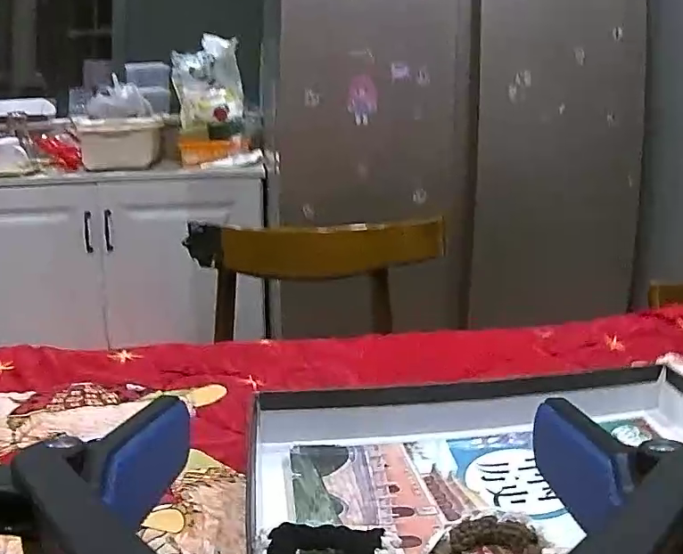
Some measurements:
Is the surface at (525, 108) less than 3.2 metres out from the lens? Yes or no?
Answer: Yes.
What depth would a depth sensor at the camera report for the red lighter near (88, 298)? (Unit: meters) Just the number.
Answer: No red lighter visible.
Q: distance between the surface at (252, 268) and the wooden chair near (328, 250)? (Unit: meters) Just the number.
Answer: 0.14
Depth to the surface at (471, 300), please. (Unit: meters) Just the number.
Answer: 1.56
Is it more than 0.26 metres from the camera to the shallow dark-rimmed box near (452, 389)? Yes or no?
Answer: Yes.
